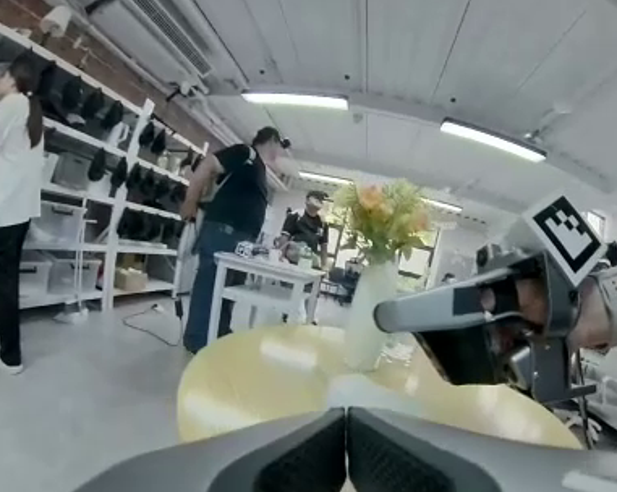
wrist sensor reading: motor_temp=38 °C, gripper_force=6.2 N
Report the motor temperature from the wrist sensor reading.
38 °C
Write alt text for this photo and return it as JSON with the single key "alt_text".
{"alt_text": "Wide-angle view from a gripper in a workshop, with a vase of flowers on a round yellow table, people standing nearby and white shelves along the left."}
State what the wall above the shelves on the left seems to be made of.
It seems to be made of brick.
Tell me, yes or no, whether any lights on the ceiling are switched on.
Yes, they are on.
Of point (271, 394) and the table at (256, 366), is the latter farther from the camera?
yes
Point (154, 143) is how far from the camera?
approximately 2.33 m
